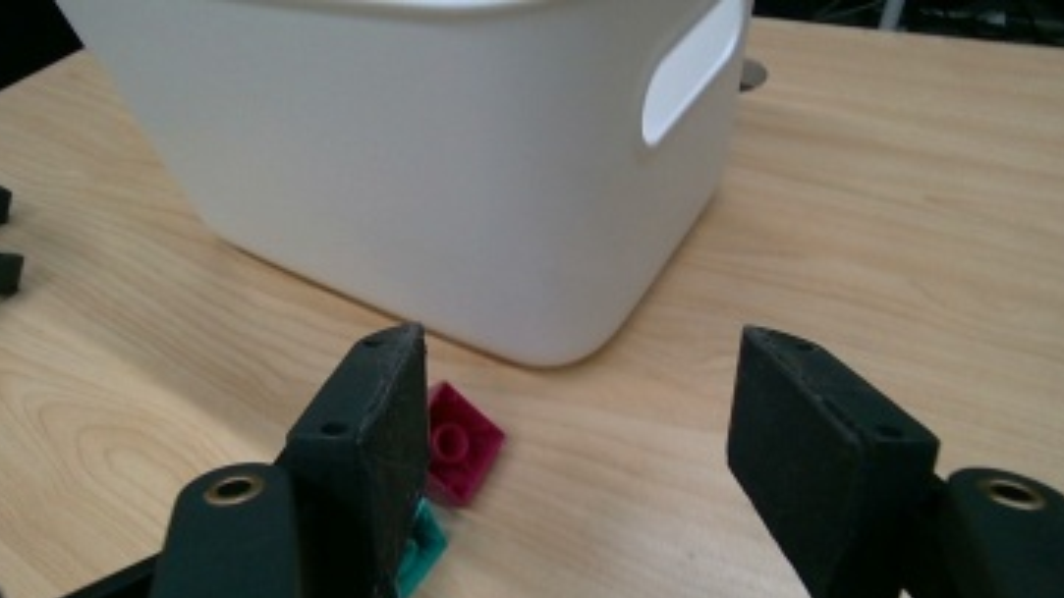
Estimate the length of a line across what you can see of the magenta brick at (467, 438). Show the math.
Real span ≈ 3.7 cm
Opposite edges: (467, 399), (467, 505)
Apparent span = 505 − 399 = 106 px
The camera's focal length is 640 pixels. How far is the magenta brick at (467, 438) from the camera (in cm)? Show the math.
Depth = focal length × real span / apparent span = 640 × 3.7 / 106 = 22.3 cm
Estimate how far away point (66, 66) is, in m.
0.55
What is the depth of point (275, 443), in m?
0.26
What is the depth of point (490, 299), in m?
0.23
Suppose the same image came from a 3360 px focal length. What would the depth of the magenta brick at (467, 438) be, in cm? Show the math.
Depth = focal length × real span / apparent span = 3360 × 3.7 / 106 = 117.3 cm
